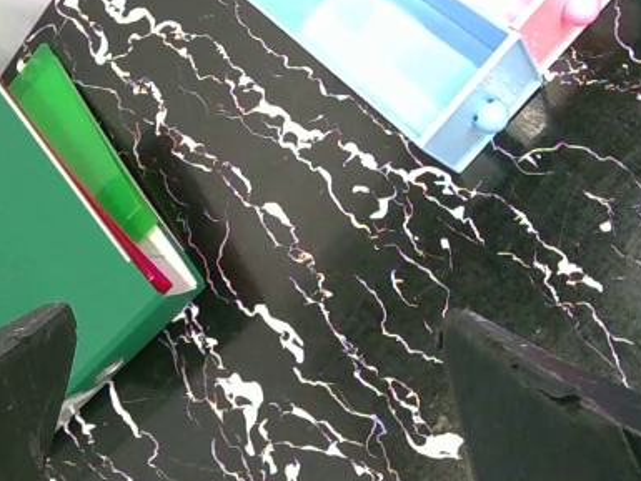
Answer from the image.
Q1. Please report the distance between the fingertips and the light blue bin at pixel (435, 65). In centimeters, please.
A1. approx. 31.9 cm

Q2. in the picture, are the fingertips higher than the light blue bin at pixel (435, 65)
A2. no

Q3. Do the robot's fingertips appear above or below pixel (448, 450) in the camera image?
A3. above

